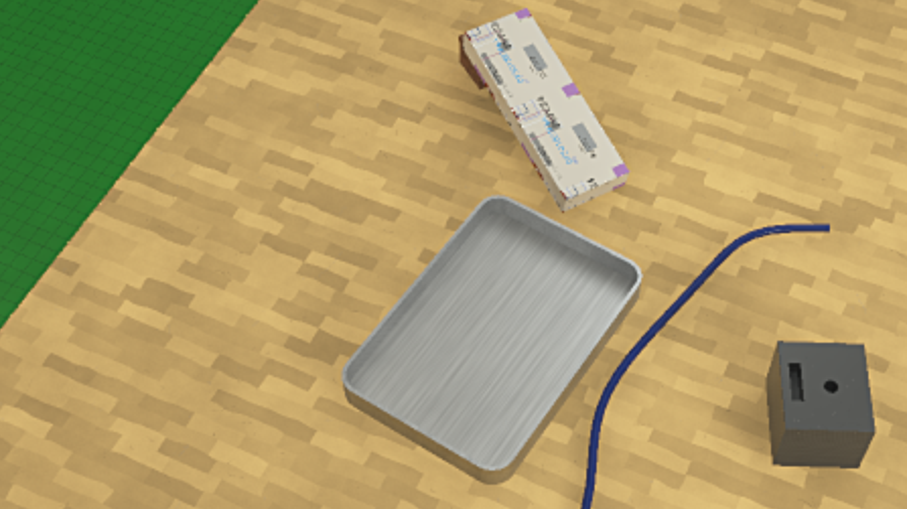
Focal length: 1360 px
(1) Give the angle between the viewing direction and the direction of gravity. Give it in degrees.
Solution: Roughly 36°.
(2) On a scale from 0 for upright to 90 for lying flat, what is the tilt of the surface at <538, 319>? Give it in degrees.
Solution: Roughly 90°.
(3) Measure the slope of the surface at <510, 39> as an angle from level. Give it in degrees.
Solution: Roughly 12°.
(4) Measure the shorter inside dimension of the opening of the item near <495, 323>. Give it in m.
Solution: Roughly 0.135 metres.
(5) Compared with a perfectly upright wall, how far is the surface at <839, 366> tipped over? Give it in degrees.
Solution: Roughly 90°.
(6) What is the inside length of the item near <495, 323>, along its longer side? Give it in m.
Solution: Roughly 0.199 metres.
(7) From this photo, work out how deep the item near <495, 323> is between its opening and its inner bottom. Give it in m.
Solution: Roughly 0.019 metres.
